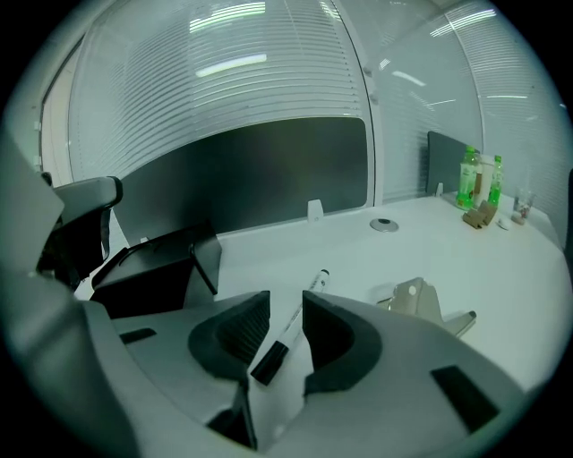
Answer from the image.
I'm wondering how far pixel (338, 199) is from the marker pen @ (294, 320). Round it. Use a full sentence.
A straight line from the marker pen @ (294, 320) to pixel (338, 199) would be 30 cm long.
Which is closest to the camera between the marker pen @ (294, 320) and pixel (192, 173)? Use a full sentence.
Comparing how far the marker pen @ (294, 320) and pixel (192, 173) are from the camera, the nearer is the marker pen @ (294, 320).
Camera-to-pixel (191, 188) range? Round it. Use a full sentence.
The depth of pixel (191, 188) is 28 cm.
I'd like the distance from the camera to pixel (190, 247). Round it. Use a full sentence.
Relative to the camera, pixel (190, 247) sits at a depth of 16 cm.
